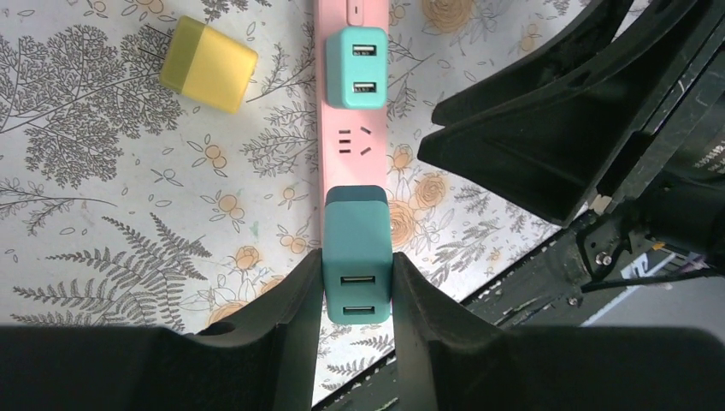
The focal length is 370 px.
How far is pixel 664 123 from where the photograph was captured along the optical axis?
14.4 cm

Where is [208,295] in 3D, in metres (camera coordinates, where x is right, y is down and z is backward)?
(-0.117, 0.065, -0.274)

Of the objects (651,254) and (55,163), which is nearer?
(55,163)

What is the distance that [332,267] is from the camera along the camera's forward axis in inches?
5.02

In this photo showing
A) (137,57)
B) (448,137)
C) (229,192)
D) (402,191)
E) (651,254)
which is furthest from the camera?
(651,254)

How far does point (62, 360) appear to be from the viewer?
32 mm

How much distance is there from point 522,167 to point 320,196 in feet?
0.467

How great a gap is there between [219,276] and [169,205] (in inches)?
2.48

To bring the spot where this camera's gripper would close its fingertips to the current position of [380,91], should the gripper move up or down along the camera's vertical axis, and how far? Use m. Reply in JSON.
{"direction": "up", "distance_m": 0.081}

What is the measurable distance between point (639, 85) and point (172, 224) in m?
0.269

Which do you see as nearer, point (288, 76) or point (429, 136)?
point (429, 136)

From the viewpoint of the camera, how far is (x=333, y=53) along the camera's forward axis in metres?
0.195

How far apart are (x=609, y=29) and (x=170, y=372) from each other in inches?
9.10

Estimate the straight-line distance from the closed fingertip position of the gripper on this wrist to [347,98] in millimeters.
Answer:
86

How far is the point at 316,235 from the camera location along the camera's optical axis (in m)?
0.286

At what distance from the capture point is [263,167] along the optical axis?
25.9 centimetres

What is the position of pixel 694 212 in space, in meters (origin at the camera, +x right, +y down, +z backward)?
(0.299, 0.003, -0.330)

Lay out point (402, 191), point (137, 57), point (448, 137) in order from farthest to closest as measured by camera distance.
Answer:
1. point (402, 191)
2. point (137, 57)
3. point (448, 137)

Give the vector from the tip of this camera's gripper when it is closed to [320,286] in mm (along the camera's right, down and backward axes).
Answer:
(-13, 7, 27)

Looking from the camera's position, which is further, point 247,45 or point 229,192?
point 229,192

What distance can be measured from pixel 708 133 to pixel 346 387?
0.315m

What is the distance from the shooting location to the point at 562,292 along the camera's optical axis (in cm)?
38.1

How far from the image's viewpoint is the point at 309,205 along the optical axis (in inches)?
10.89

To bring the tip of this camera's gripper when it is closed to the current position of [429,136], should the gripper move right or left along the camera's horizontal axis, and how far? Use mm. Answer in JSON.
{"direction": "right", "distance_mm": 36}

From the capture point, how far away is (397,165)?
0.289 meters

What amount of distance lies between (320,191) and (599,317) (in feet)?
1.166

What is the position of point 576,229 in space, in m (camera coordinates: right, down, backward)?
(0.211, 0.019, -0.363)
